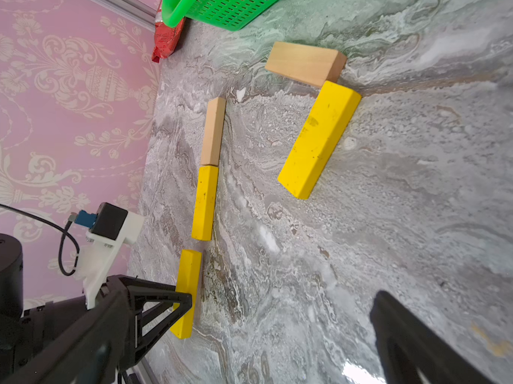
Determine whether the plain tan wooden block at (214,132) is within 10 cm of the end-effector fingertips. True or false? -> false
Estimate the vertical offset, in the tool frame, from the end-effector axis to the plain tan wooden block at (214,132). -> down 3.0 cm
